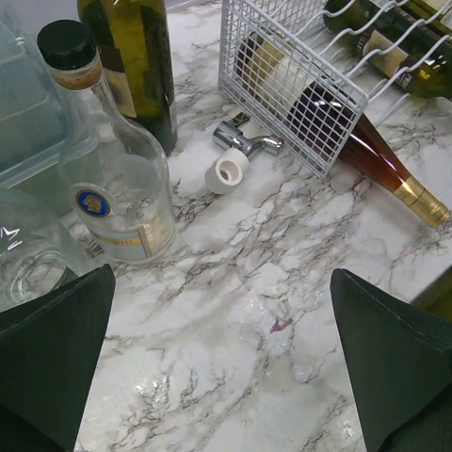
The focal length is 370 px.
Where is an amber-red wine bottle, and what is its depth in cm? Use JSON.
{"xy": [298, 99], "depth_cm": 43.3}
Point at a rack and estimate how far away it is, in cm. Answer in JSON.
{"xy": [271, 24], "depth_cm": 37.4}
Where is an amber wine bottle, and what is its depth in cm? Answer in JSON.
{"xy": [437, 79], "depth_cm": 49.5}
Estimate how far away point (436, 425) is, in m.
0.07
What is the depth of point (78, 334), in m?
0.12
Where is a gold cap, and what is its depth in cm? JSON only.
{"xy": [411, 192], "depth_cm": 42.4}
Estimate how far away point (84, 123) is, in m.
0.24
